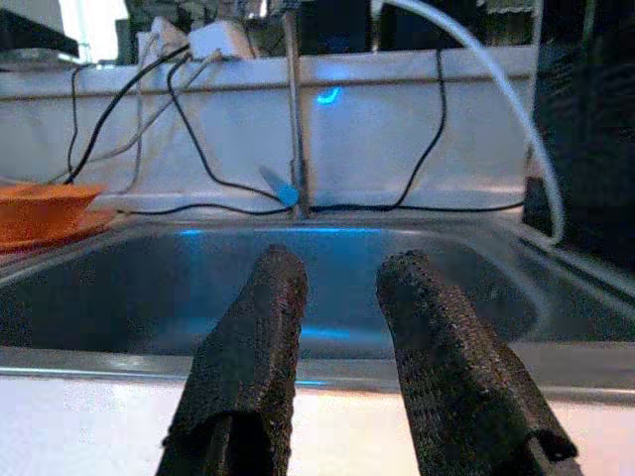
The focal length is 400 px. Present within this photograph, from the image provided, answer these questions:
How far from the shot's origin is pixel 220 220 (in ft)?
1.984

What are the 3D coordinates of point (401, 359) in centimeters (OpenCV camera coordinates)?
(1.9, 2.8, 8.9)

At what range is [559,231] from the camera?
39.4cm

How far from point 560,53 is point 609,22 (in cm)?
7.4

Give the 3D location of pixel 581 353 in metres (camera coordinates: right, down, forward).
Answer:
(0.139, 0.063, 0.208)

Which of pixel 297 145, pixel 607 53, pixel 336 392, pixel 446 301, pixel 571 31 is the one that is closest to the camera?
pixel 446 301

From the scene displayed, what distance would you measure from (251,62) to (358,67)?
0.158 meters

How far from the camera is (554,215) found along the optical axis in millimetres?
392

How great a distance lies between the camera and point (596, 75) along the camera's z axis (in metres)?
0.351

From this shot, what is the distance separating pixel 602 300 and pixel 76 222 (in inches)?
22.69

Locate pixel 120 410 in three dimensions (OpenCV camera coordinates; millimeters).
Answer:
(-87, 78, 176)

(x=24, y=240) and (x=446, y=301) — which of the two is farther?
(x=24, y=240)

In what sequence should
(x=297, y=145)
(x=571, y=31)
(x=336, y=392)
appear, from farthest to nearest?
(x=297, y=145), (x=571, y=31), (x=336, y=392)

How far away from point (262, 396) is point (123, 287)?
532 mm

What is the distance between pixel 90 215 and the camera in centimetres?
54.5

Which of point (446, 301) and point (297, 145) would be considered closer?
point (446, 301)

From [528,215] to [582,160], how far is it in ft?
0.422

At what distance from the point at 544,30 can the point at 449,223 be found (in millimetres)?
247

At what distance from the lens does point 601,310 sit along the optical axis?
26.7 centimetres

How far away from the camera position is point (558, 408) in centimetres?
16.6

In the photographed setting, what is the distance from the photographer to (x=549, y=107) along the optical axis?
430 millimetres

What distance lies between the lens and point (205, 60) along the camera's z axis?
0.564 meters

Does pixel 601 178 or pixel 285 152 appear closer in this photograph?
pixel 601 178
